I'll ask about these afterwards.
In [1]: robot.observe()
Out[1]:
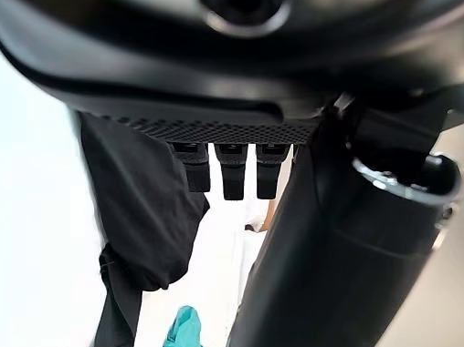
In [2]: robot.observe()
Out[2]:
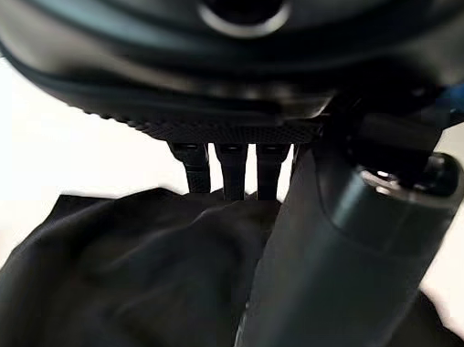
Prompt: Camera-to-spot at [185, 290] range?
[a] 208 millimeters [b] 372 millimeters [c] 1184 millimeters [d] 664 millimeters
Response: a

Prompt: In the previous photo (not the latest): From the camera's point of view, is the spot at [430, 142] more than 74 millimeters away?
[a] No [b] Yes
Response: a

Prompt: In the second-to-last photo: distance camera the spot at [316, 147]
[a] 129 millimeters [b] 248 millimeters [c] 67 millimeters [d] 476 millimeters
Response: c

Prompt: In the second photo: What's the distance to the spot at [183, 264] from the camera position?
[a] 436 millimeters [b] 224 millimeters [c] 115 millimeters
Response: b

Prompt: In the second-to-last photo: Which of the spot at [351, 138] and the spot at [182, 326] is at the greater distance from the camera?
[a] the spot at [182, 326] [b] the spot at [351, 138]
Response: a

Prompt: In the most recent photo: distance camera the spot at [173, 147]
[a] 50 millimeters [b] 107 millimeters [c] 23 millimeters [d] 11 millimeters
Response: b

